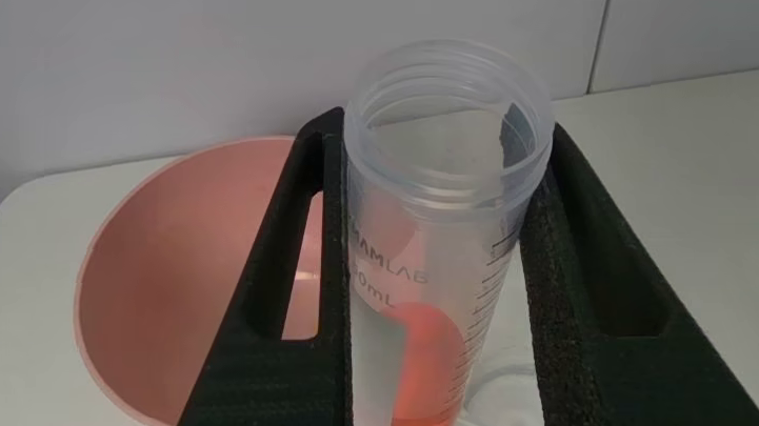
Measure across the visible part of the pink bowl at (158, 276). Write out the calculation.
Actual size ≈ 12.7 cm
Edges: (109, 395), (212, 148)
Size in pixels = √((212 - 109)² + (395 - 148)²) = 268 px
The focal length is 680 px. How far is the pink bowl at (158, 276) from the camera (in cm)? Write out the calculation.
Depth = focal length · actual size / size in pixels = 680 · 12.7 / 268 = 32.2 cm
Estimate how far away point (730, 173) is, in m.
0.40
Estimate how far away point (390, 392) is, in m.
0.14
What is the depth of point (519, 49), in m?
0.41
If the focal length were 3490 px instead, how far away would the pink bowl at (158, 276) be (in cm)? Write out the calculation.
Depth = focal length · actual size / size in pixels = 3490 · 12.7 / 268 = 165.4 cm
